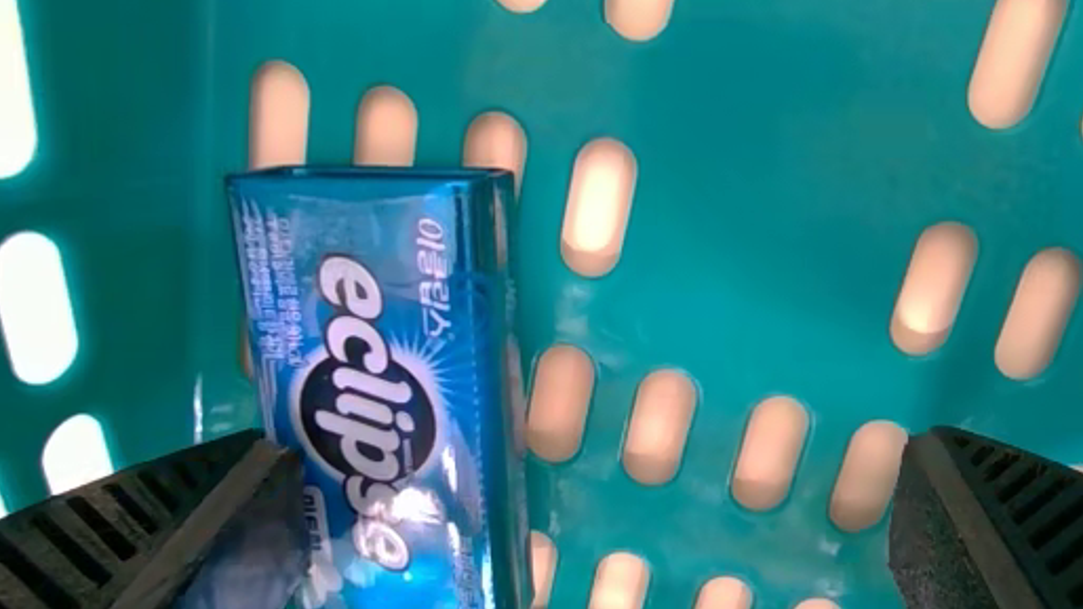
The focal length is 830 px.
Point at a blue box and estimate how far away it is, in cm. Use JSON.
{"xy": [373, 268], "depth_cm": 11.6}
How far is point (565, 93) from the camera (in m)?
0.13
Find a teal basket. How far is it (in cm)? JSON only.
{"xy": [974, 161], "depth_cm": 12.8}
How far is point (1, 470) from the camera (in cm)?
11.7
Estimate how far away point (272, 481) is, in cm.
10.9
